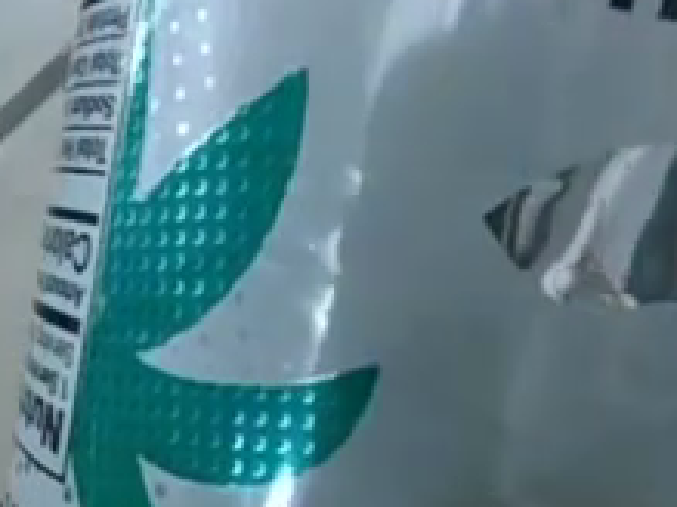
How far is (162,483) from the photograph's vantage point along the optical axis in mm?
65

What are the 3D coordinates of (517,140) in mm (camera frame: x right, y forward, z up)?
(10, 63, 7)

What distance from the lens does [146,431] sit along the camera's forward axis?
0.217 feet

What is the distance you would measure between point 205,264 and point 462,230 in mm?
16

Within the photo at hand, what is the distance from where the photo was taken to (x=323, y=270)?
0.063 meters

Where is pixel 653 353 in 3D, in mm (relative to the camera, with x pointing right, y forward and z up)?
(19, 65, -6)

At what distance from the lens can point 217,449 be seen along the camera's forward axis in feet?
0.210

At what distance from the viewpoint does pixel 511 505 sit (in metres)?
0.063

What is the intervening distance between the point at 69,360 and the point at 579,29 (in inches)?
1.58

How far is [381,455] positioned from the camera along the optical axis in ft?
0.205

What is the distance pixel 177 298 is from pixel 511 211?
0.022 m

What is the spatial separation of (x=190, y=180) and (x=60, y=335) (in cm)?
1.6

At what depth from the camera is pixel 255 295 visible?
64 mm

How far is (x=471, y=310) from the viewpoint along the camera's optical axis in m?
0.063

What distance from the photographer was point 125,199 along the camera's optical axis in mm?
69

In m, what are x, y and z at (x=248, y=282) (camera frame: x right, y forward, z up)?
(-0.006, 0.064, -0.002)

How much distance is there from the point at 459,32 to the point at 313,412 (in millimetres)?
25
